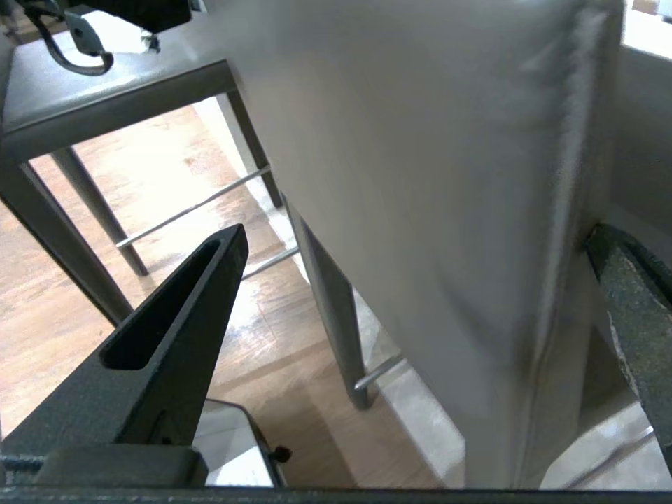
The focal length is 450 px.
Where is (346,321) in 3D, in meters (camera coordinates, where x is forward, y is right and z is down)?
(0.648, 0.016, 0.099)

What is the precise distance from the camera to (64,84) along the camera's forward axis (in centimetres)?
68.0

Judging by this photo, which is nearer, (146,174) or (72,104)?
(72,104)

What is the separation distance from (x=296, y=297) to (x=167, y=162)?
0.817m

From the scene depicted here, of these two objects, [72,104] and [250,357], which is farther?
[250,357]

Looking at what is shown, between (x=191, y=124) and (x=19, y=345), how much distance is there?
0.936 metres

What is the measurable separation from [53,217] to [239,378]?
0.443 m

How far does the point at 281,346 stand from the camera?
38.38 inches

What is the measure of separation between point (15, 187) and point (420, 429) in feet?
2.374

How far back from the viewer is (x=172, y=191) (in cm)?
146.4

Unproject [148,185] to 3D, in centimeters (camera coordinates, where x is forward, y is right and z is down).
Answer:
(151.8, -59.5, -21.5)

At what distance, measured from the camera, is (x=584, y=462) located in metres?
0.688

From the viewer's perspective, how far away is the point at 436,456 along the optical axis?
2.448 ft

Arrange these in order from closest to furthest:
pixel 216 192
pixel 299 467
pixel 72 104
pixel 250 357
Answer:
1. pixel 72 104
2. pixel 299 467
3. pixel 250 357
4. pixel 216 192

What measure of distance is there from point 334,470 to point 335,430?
70 mm

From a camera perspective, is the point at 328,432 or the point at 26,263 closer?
the point at 328,432

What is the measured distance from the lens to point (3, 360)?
1160 millimetres

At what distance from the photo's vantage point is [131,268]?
125.0 centimetres

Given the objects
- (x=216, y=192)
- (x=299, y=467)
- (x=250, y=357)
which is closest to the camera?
(x=299, y=467)

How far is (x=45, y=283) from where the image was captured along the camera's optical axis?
1.319 metres

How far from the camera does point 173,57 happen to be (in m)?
0.656

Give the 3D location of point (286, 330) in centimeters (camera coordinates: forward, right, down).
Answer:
(99.8, -10.4, 17.1)

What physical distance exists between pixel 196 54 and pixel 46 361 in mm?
855
